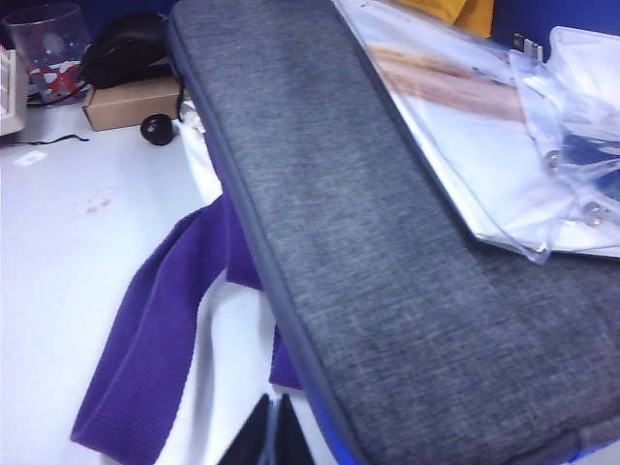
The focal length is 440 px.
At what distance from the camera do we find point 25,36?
0.470 m

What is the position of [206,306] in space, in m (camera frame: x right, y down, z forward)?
(-0.065, 0.045, 0.265)

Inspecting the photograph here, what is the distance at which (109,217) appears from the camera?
0.343 metres

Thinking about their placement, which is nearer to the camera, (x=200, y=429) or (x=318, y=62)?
(x=200, y=429)

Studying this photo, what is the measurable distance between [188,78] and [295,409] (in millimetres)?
226

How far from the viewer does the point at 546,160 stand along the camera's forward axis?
0.683 feet

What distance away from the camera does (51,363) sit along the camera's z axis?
244 mm

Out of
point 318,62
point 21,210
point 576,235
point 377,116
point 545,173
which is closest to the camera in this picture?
point 576,235

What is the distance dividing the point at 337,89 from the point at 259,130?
62 millimetres

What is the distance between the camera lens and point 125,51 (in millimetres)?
445

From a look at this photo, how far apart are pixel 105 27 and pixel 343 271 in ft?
1.406

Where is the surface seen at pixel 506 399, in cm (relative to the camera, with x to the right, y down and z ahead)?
(5.7, 5.0, 13.2)

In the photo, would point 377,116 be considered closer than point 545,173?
No

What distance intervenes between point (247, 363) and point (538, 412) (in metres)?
0.147

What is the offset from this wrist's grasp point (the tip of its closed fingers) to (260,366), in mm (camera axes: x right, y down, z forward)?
(-20, 34, 137)

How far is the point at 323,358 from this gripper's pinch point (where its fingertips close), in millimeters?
50

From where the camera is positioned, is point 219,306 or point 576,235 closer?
point 576,235

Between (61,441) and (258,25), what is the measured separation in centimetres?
29.7

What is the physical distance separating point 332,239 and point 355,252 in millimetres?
12

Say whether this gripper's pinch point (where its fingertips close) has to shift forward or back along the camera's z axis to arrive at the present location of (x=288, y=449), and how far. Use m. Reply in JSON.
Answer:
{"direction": "back", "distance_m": 0.019}

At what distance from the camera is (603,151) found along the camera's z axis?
0.201 m

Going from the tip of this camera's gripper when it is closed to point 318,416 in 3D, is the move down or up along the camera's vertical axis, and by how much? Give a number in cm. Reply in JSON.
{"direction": "down", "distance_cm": 2.2}

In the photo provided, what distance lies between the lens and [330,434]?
0.439ft

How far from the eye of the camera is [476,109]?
0.254 metres

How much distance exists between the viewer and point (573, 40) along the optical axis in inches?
14.15

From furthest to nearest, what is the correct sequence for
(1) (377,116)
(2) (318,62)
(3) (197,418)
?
(2) (318,62) → (1) (377,116) → (3) (197,418)

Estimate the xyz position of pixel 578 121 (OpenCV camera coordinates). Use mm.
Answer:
(152, -63, 256)
